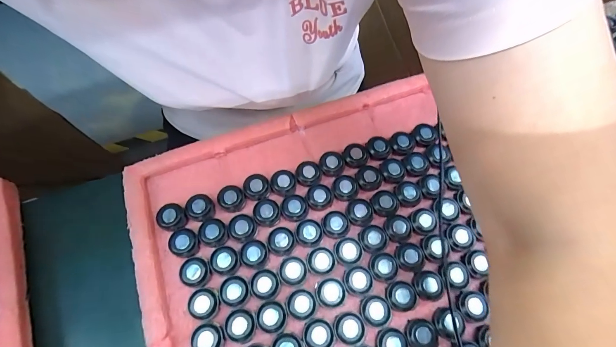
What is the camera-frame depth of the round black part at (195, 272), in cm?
31.1
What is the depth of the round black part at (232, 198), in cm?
34.2
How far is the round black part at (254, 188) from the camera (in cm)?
34.9
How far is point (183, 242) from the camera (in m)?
0.315
